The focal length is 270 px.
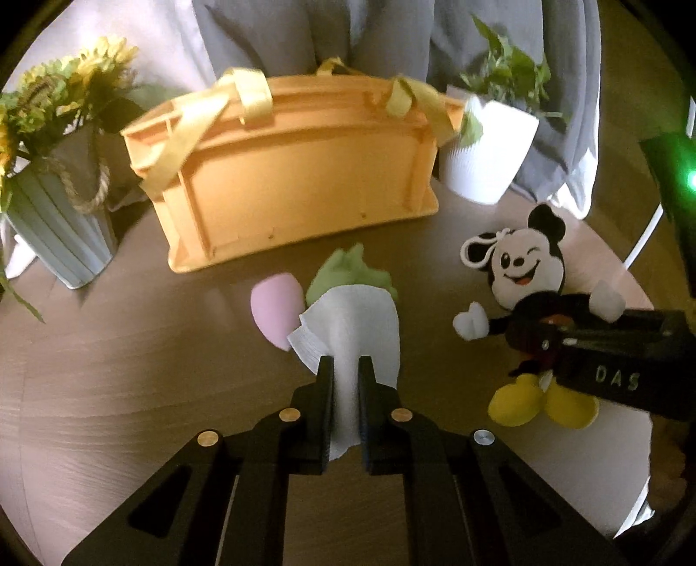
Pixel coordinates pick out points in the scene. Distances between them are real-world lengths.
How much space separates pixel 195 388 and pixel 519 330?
0.695 ft

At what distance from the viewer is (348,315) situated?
0.13 m

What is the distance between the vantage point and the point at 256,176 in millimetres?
186

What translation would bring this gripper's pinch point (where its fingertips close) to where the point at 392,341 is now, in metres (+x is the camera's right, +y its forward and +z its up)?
(0.025, 0.008, 0.011)

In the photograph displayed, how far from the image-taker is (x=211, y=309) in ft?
0.64

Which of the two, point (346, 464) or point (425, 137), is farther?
point (425, 137)

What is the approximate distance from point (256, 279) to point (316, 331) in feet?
0.36

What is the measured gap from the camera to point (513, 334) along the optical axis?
0.14 meters

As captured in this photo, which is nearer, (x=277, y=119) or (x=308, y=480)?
(x=308, y=480)

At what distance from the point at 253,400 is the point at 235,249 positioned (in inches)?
5.14

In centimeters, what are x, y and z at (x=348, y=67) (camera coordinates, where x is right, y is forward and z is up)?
(0.5, 27.8, 32.6)

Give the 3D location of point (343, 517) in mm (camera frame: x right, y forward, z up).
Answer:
(-1, 111, -123)

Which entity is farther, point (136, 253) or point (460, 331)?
point (136, 253)

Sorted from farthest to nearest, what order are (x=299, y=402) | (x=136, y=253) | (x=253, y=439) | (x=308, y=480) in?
(x=136, y=253) → (x=308, y=480) → (x=299, y=402) → (x=253, y=439)

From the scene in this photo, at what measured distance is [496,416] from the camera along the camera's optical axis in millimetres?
129

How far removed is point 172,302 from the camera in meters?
0.20

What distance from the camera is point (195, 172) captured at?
160 mm

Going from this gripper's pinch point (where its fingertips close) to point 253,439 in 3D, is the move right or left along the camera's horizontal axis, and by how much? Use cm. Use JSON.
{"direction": "left", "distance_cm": 2.6}

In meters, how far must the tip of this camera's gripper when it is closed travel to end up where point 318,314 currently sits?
0.03

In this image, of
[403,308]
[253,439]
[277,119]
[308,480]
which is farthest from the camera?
[403,308]

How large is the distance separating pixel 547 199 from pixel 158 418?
66.2 cm

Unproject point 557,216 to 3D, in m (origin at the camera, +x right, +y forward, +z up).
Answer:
(0.162, 0.149, 0.060)

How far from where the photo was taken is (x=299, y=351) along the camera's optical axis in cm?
13.9

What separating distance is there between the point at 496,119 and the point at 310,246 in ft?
0.89

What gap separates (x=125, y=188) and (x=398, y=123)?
39.6 centimetres

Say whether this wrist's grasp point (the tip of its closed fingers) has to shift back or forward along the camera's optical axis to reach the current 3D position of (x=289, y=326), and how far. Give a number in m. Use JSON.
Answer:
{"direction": "forward", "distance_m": 0.038}

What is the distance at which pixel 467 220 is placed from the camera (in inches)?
12.06
